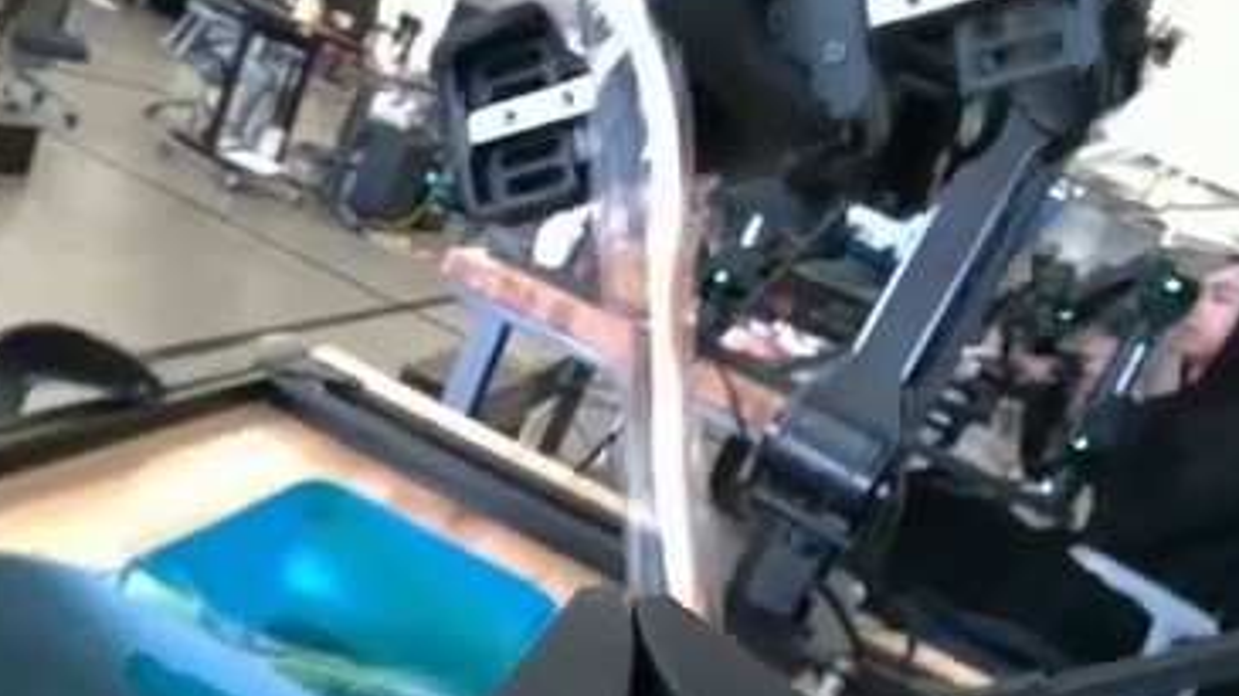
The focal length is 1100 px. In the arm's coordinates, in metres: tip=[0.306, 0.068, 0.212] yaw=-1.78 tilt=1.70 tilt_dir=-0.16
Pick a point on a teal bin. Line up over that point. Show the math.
Teal bin: at (378, 612)
Going straight down, the gripper lands: below the image
Gap right in the image ≈ -0.022 m
Gap up in the image ≈ 0.376 m
Image right, in the arm's axes = (cos(yaw), sin(yaw)) = (cos(-1.78), sin(-1.78)) = (-0.208, -0.978)
Image up, in the arm's axes = (-sin(yaw), cos(yaw)) = (0.978, -0.208)
Move = gap right × image right + gap up × image up = -0.022 × (-0.208, -0.978) + 0.376 × (0.978, -0.208) = (0.372, -0.057) m
Goal = tip + move = (0.306, 0.068) + (0.372, -0.057) = (0.678, 0.011) m
Distance to move = √(0.372² + (-0.057)²) = 0.376 m
Already lined up (within 0.02 m)? 0.376 ≥ 0.02, so no
